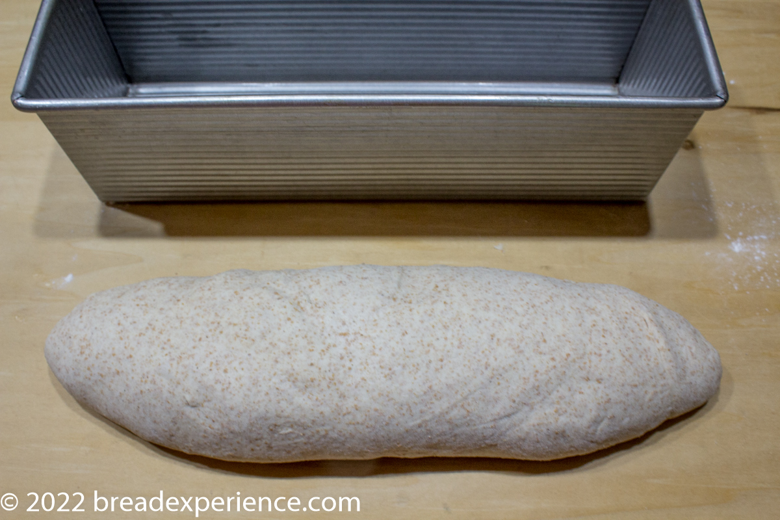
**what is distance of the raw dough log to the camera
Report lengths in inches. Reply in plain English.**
It's roughly 11.2 inches from the lens.

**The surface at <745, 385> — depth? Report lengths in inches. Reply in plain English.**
That's 12.6 inches.

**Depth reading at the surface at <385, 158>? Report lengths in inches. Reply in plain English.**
Roughly 13.2 inches from the viewpoint.

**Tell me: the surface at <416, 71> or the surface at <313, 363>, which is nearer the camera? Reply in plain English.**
The surface at <313, 363> is closer.

